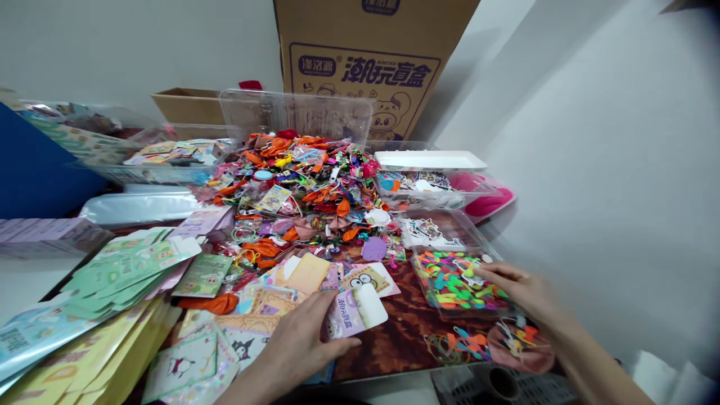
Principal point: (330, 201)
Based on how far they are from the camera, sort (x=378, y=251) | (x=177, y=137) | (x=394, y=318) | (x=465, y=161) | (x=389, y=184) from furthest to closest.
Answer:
(x=177, y=137) → (x=465, y=161) → (x=389, y=184) → (x=378, y=251) → (x=394, y=318)

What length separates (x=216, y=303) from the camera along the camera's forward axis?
317 mm

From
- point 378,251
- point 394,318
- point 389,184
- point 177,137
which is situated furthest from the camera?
point 177,137

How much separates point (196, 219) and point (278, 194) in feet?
0.685

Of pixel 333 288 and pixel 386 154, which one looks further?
pixel 386 154

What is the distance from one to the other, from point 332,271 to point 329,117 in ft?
2.200

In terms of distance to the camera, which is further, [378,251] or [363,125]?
[363,125]

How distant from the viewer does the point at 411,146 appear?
2.646 ft

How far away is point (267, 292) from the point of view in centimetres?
33.3

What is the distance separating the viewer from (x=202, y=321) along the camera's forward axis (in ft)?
0.994

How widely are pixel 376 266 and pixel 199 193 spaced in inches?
20.72

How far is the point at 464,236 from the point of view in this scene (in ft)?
1.704

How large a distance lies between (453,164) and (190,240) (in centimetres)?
80.4

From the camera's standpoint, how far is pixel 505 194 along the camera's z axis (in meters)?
0.705

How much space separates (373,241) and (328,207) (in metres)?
0.167

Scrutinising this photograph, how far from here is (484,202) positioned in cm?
75.5

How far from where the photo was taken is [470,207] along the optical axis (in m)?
0.834

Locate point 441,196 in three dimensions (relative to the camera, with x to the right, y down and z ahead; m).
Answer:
(0.344, -0.020, 0.548)

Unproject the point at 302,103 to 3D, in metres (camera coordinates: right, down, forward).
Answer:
(-0.096, -0.448, 0.609)

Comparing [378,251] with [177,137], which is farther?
[177,137]

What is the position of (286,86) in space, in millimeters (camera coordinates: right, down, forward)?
(-140, -487, 565)

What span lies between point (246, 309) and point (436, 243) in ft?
1.565

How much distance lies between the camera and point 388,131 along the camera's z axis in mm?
771
